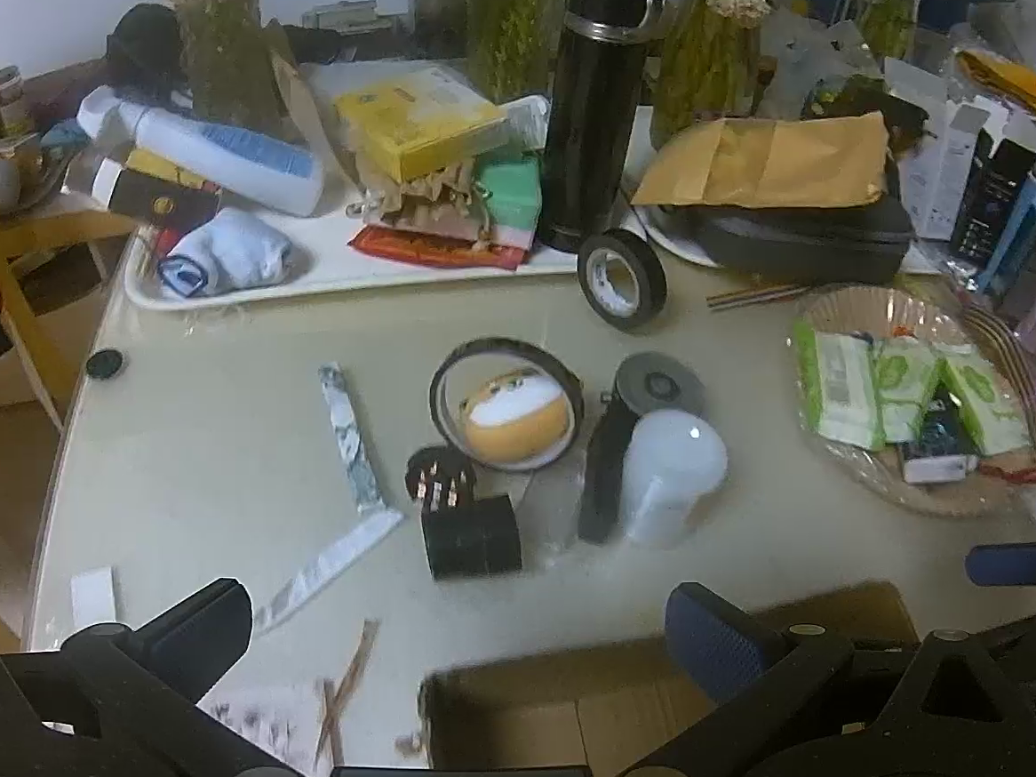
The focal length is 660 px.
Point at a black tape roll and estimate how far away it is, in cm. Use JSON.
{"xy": [634, 303], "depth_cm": 45.3}
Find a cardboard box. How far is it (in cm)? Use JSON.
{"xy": [595, 708], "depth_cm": 30.5}
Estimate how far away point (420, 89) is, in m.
0.482
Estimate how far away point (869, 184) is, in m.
0.363
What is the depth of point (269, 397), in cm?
42.8
